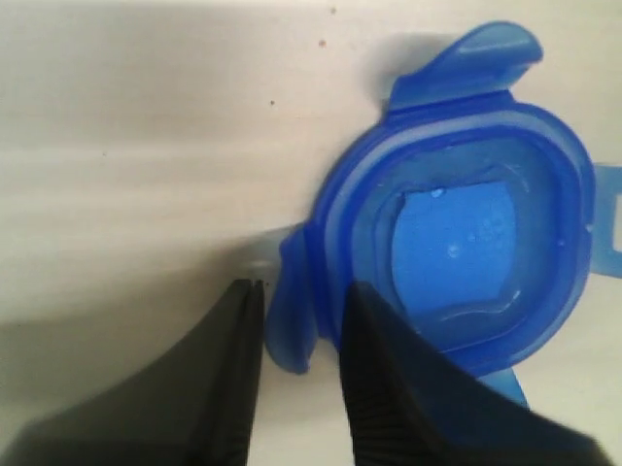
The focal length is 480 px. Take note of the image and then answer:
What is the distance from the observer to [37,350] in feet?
0.39

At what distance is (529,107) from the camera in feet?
0.42

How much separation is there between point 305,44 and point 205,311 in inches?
2.86

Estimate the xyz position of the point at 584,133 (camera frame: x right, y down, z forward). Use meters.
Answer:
(0.079, -0.023, 0.139)

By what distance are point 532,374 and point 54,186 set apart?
15.2 centimetres

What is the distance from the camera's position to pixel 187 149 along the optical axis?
0.12 metres

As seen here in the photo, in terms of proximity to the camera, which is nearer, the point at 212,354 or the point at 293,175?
the point at 212,354

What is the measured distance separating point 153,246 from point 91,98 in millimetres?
37

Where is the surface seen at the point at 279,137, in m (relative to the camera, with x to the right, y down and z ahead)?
(-0.007, -0.019, 0.119)

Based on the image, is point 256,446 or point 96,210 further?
point 256,446

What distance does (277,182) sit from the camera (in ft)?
0.40

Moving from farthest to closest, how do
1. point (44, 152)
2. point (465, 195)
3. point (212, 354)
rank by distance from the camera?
1. point (465, 195)
2. point (44, 152)
3. point (212, 354)

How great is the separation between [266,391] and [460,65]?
102 mm

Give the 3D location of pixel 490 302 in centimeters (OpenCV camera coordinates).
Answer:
(5.5, 2.8, 14.6)

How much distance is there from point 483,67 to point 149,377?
101 millimetres

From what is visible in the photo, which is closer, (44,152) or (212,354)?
(212,354)

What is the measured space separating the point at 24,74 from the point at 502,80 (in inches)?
4.41

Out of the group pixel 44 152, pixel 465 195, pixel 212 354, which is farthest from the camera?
pixel 465 195

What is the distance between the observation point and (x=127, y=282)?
12.1cm

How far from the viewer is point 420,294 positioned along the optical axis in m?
0.14

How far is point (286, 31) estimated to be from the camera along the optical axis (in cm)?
11.3

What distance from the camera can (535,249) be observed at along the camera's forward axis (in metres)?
0.14

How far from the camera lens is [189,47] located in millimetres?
109
